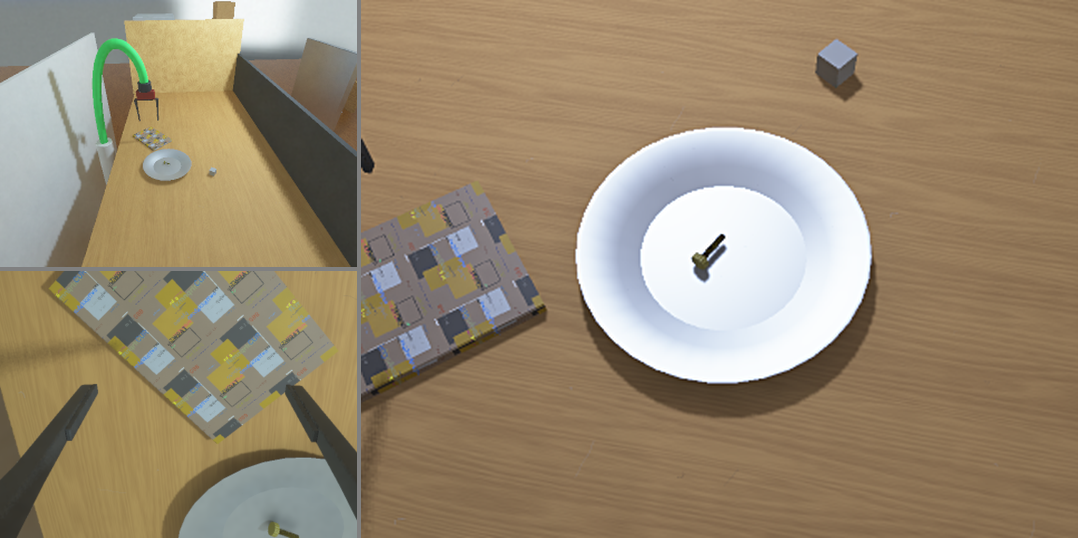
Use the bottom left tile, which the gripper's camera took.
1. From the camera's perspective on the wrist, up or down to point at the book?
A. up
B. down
A. up
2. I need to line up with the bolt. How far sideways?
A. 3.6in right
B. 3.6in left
A. 3.6in right
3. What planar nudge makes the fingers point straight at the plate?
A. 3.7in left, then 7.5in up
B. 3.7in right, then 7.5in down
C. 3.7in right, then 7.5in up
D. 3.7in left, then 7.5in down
B. 3.7in right, then 7.5in down
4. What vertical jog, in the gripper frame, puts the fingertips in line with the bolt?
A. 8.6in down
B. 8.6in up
A. 8.6in down
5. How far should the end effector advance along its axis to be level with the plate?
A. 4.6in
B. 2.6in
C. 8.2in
A. 4.6in
